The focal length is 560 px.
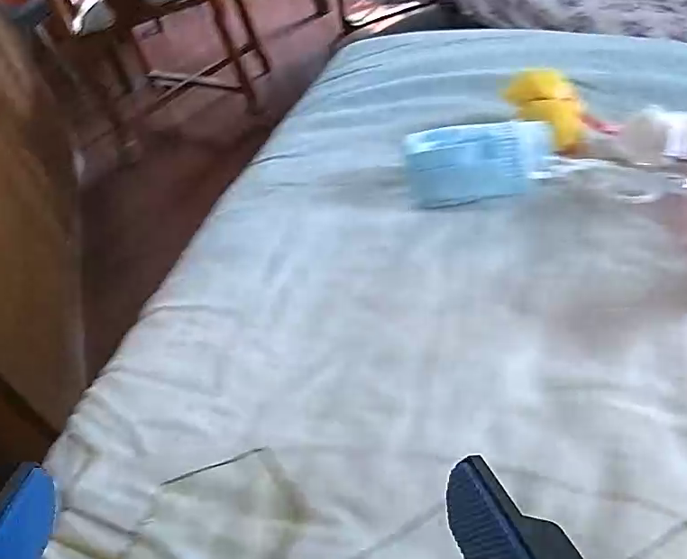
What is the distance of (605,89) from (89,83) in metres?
1.44

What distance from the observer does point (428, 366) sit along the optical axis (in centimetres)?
21.4

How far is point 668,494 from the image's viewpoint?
0.508 feet

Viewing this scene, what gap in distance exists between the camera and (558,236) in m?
0.25

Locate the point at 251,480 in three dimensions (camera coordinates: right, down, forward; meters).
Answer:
(-0.033, 0.074, 0.193)

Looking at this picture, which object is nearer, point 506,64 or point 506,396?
point 506,396

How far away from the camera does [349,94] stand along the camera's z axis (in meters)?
0.39

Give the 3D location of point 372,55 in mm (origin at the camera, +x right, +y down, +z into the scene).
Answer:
(29, -184, 432)

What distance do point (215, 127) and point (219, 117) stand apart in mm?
59

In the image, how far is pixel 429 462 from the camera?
18.5 centimetres

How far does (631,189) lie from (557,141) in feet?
0.15

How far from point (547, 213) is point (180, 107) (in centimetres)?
166.8

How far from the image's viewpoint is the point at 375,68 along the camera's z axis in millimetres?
405

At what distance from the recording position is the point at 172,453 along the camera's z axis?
0.683ft

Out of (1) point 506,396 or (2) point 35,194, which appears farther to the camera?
(2) point 35,194

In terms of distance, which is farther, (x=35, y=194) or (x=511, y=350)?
(x=35, y=194)

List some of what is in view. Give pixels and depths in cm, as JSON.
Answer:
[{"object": "light blue packet", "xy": [477, 160], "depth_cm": 25.7}, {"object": "bed", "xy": [432, 354], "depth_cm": 21.7}]

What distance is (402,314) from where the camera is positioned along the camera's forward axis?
0.23 metres
